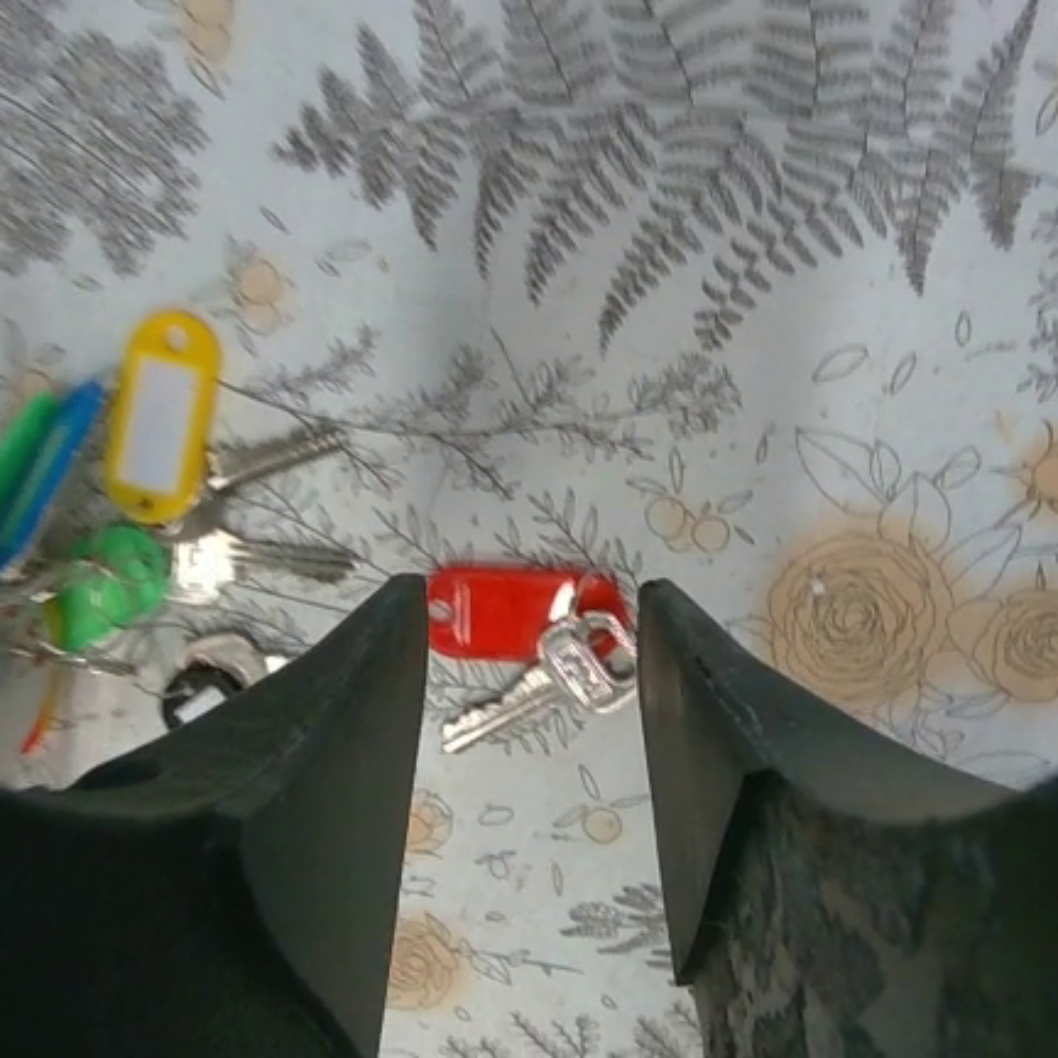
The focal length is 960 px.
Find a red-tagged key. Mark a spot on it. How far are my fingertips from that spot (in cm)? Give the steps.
Where the fingertips would meet: pixel (530, 601), depth ≈ 14.9 cm
Red-tagged key: pixel (491, 611), depth ≈ 21.9 cm
Ahead = object depth - fingertip depth = 21.9 - 14.9 = 7.0 cm
Right of the fingertips ≈ -0.9 cm
Down from the fingertips ≈ 1.1 cm
Distance = sqrt(ahead^2 + right^2 + down^2) = sqrt(7.0^2 + (-0.9)^2 + 1.1^2) = 7.1 cm
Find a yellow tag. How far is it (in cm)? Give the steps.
Location: (170, 373)
Edge pixels: (146, 523), (178, 313)
Span in the image = sqrt((178 - 146)^2 + (523 - 313)^2) = 212 px
Real span ≈ 4.9 cm
Depth = focal length * real span / span in the image = 960 * 4.9 / 212 = 22.2 cm
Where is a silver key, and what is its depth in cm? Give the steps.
Location: (535, 689)
Edge pixels: (442, 738), (554, 678)
Span in the image = sqrt((554 - 442)^2 + (738 - 678)^2) = 127 px
Real span ≈ 3.1 cm
Depth = focal length * real span / span in the image = 960 * 3.1 / 127 = 23.4 cm
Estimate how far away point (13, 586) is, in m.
0.198
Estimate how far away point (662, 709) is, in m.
0.119
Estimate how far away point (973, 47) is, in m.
0.190
